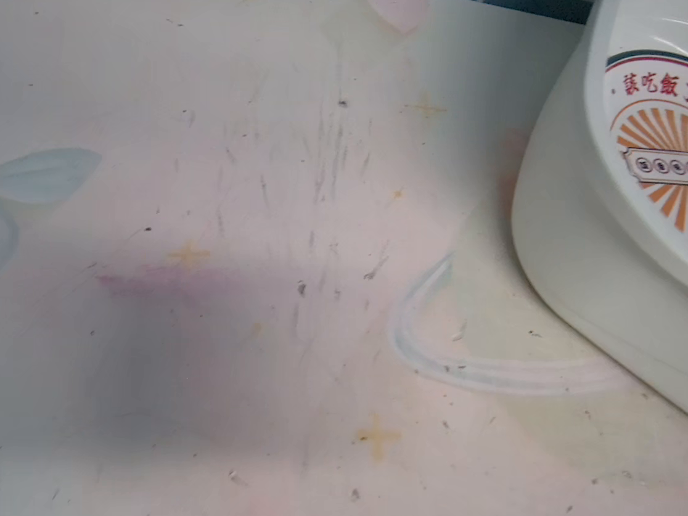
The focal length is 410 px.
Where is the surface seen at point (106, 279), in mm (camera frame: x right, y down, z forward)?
(-127, 10, 203)

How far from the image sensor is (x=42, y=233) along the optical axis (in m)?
0.205

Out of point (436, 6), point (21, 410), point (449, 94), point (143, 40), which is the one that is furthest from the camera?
point (436, 6)

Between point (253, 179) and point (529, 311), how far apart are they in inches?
7.21

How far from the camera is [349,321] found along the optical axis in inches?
9.19

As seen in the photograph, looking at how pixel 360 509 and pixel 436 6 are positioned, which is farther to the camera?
pixel 436 6

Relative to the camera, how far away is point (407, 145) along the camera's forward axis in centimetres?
30.5

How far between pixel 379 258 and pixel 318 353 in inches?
2.76

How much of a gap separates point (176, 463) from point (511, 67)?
354 mm

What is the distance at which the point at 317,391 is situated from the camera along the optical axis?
20.7 centimetres

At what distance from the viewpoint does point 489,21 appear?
15.17 inches

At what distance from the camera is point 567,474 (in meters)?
0.230

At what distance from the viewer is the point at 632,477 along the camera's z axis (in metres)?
0.240

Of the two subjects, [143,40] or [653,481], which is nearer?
[653,481]

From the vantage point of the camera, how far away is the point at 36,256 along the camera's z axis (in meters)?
0.198

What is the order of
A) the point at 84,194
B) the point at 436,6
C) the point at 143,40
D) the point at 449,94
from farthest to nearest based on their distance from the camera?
1. the point at 436,6
2. the point at 449,94
3. the point at 143,40
4. the point at 84,194

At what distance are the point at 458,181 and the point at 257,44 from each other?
0.165 metres

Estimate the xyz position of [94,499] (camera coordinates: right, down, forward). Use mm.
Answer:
(-109, 98, 154)

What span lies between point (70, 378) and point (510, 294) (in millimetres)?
251

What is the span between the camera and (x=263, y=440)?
0.615ft

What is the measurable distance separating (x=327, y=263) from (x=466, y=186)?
4.50 inches

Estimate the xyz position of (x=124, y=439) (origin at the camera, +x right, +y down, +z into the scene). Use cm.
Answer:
(-10.1, 7.7, 16.8)
